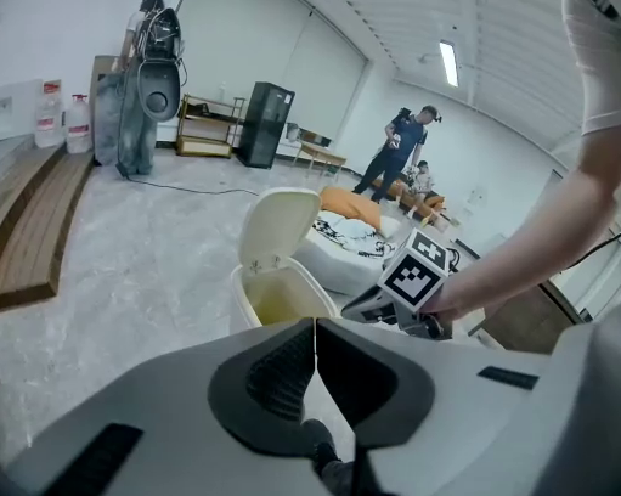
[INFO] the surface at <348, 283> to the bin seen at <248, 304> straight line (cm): 68
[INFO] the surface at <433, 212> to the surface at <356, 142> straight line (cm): 264
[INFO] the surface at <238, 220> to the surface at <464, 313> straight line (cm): 130
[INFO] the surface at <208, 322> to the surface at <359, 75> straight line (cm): 459
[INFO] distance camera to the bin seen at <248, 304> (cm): 39
